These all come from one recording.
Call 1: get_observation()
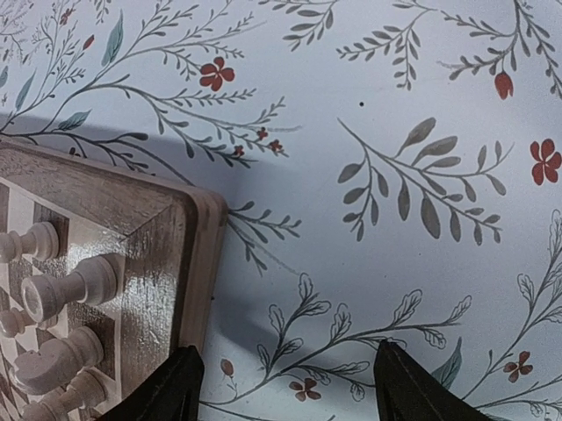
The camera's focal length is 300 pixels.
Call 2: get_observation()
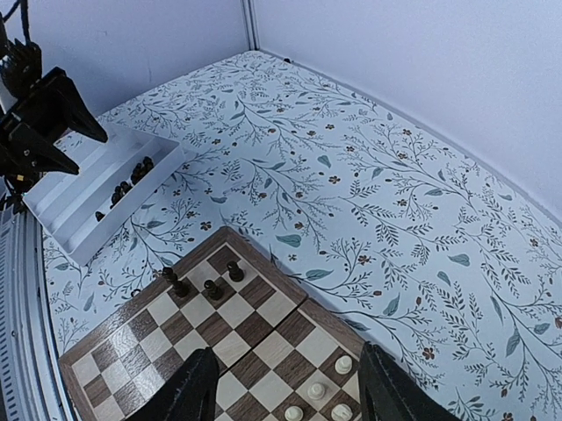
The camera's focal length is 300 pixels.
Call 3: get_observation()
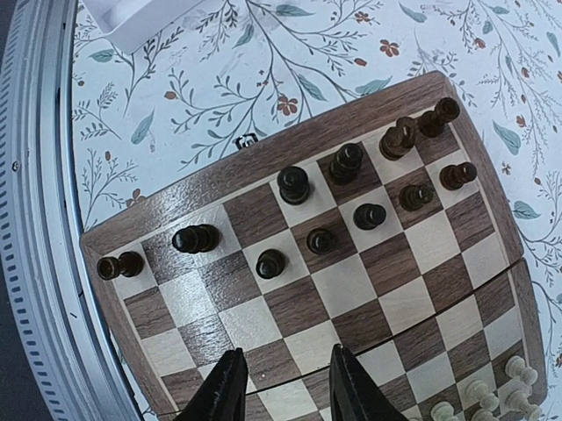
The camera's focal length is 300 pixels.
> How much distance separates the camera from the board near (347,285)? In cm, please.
around 17 cm
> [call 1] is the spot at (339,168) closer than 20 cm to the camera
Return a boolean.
true
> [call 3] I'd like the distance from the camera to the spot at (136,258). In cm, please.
around 17 cm
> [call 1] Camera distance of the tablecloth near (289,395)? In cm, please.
around 10 cm
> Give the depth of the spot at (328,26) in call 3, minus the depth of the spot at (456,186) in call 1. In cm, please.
12 cm
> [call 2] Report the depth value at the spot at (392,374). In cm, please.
around 7 cm
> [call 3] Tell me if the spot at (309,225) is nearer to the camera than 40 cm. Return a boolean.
true
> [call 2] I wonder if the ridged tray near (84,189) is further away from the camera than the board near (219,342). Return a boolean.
true
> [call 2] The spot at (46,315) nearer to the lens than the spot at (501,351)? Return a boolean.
false
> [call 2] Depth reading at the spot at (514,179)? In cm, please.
around 42 cm
